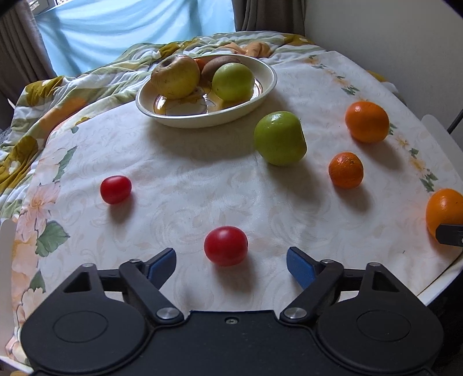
Prompt: Measured side to side, is the red tomato seen at column 225, row 244 larger than 2 cm? Write 1 for yes and 0 for no.
Response: 1

Prompt: How far is the red tomato seen at column 225, row 244 from me, looking through this camera?
Response: About 15.0 cm

Prompt: How far are the red tomato seen at column 225, row 244 and the yellow apple seen at column 176, row 76 from each other?
Response: About 22.3 cm

